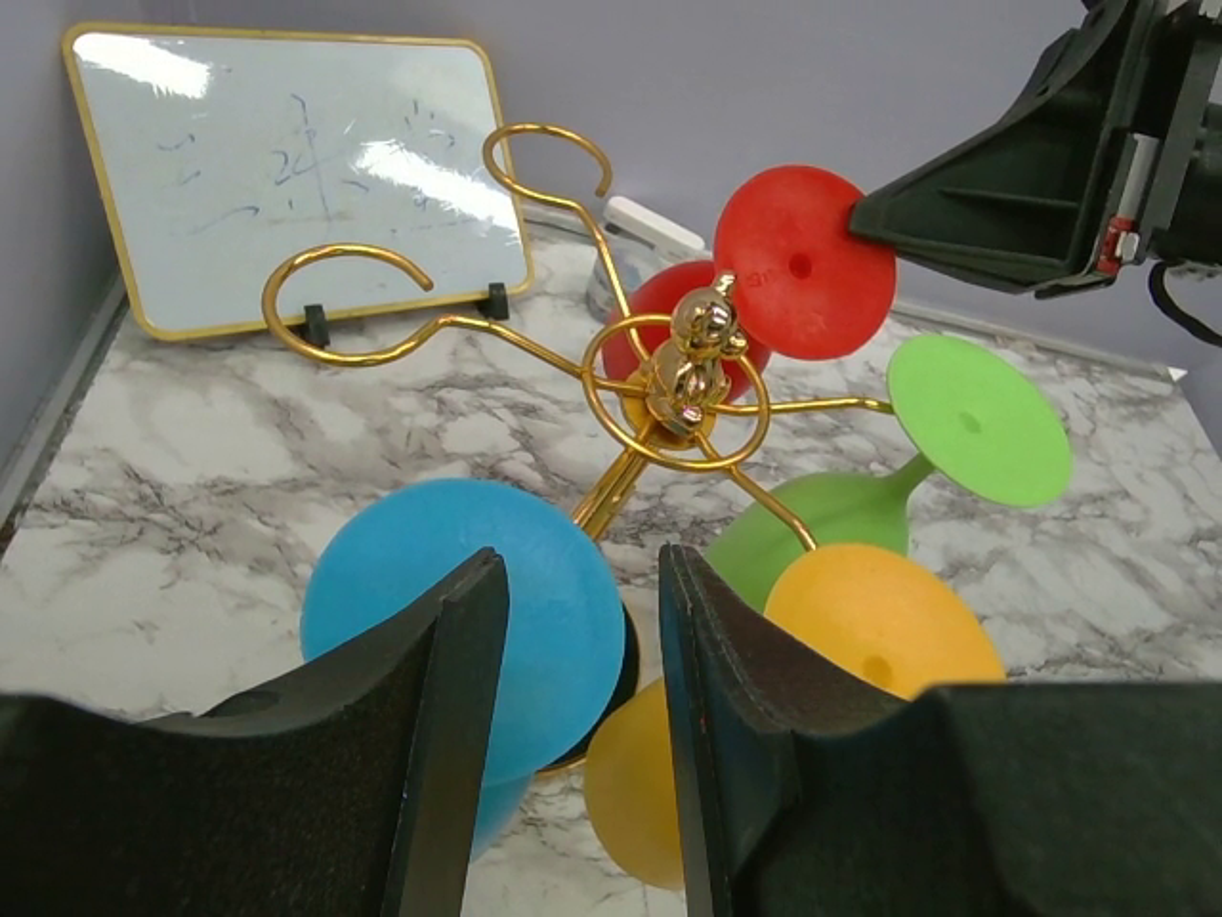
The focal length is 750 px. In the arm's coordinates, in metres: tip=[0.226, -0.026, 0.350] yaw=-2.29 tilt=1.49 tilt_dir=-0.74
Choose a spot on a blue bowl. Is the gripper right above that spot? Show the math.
Blue bowl: pixel (562, 658)
Spot straight below the gripper: (542, 631)
Error right in the image ≈ 0.005 m
Error up in the image ≈ -0.006 m
Image right, in the arm's axes = (cos(yaw), sin(yaw)) = (cos(-2.29), sin(-2.29)) = (-0.659, -0.752)
Image up, in the arm's axes = (-sin(yaw), cos(yaw)) = (0.752, -0.659)
Move = error right × image right + error up × image up = 0.005 × (-0.659, -0.752) + (-0.006) × (0.752, -0.659) = (-0.008, 0.000) m
Goal = tip + move = (0.226, -0.026) + (-0.008, 0.000) = (0.218, -0.026) m
Distance to move = √((-0.008)² + 0.000²) = 0.008 m
Lined up (within 0.02 m)? 0.008 < 0.02, so yes
